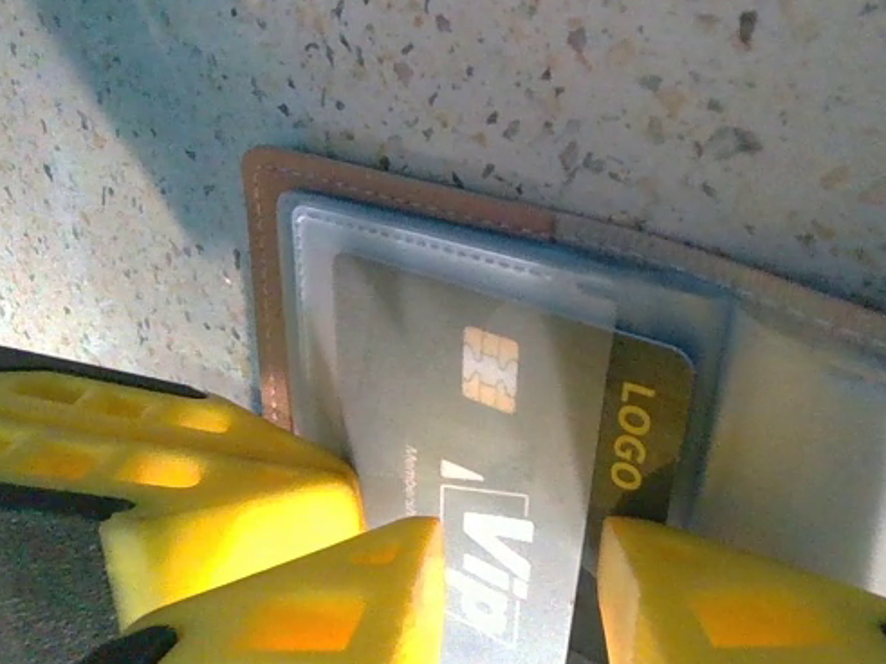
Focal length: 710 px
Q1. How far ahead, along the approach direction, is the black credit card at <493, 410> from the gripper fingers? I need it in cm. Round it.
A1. 1 centimeter

